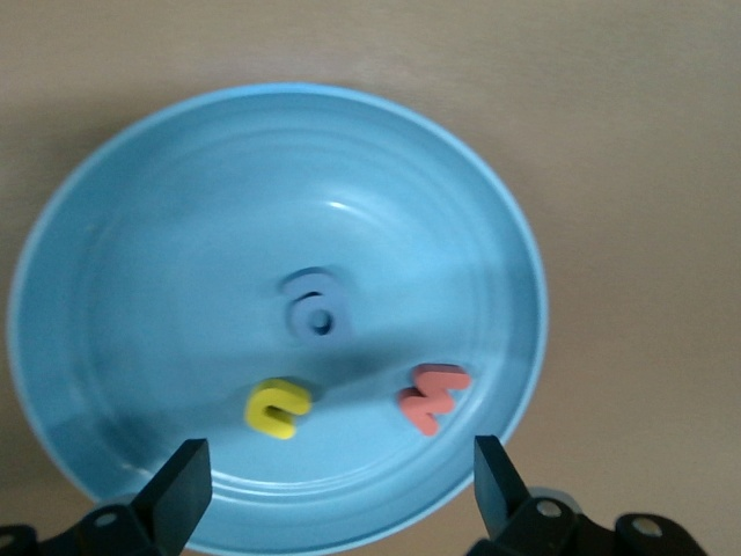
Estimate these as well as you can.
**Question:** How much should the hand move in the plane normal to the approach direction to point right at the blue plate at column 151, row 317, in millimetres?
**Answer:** Left: 76 mm / up: 43 mm

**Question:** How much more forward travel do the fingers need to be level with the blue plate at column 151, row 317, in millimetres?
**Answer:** Roughly 16 mm

